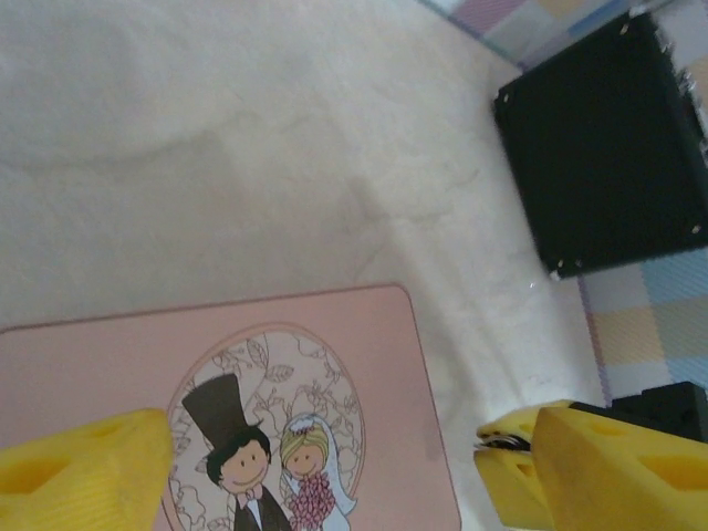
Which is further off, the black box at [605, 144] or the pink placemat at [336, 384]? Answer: The black box
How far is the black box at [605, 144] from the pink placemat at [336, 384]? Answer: 50 cm
